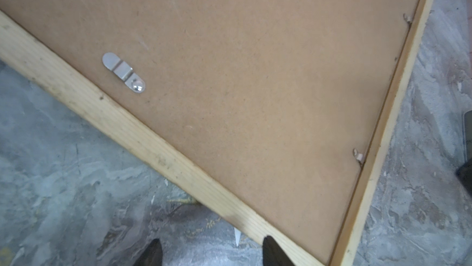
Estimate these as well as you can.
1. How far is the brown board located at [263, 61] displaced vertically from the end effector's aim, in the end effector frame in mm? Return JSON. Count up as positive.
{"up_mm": 78}
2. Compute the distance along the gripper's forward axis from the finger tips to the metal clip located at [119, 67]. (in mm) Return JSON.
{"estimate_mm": 39}
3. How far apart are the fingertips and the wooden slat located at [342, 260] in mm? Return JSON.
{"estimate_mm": 128}
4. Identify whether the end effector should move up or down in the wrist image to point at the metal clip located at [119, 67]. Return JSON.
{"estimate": "up"}
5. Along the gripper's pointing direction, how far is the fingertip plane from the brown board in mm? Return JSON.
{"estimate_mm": 84}
